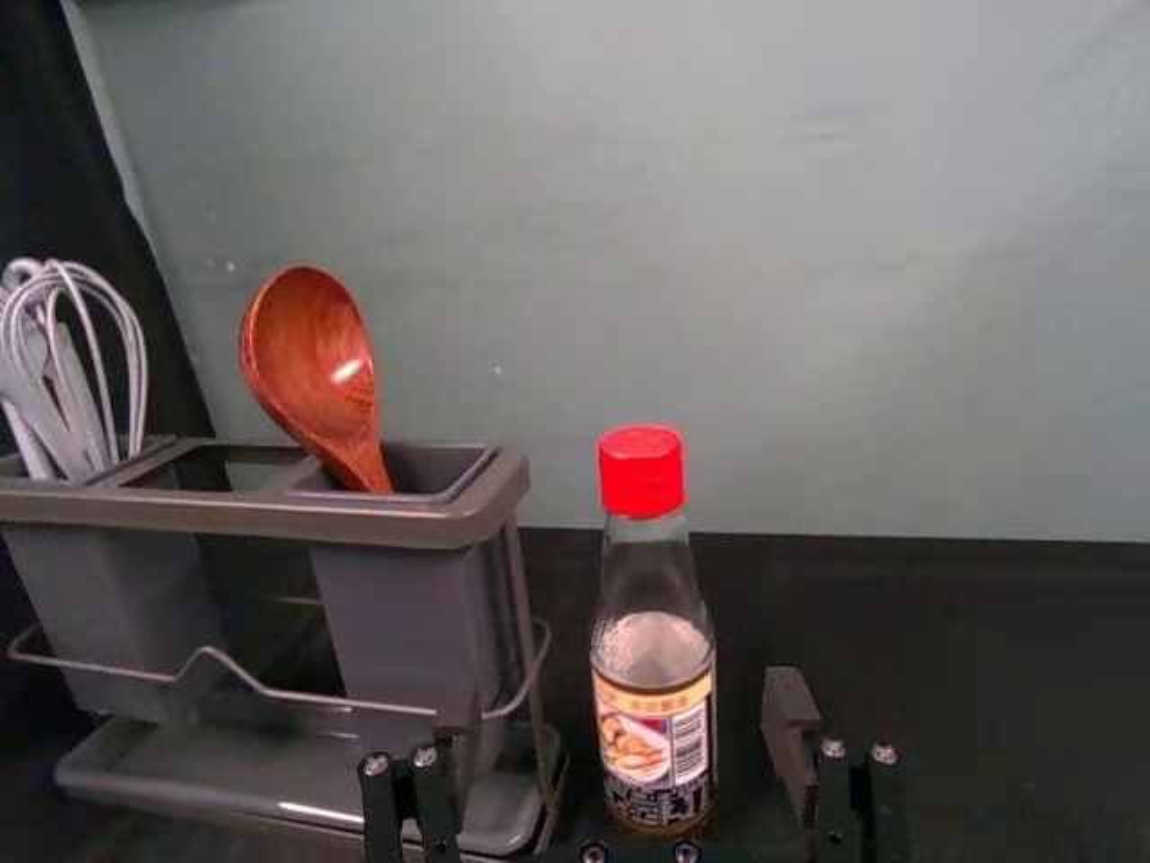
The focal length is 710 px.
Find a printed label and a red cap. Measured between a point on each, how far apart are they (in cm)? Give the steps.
Printed label: pixel (654, 730), depth: about 25.1 cm
Red cap: pixel (644, 473), depth: about 23.0 cm
Difference in the image plane: about 9.3 cm
Depth difference = 25.1 - 23.0 = 2.1 cm
Total distance = sqrt(difference in the image plane^2 + depth difference^2) = sqrt(9.3^2 + 2.1^2) = 9.5 cm
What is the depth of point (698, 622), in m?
0.25
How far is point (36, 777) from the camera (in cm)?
34.5
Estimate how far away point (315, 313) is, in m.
0.26
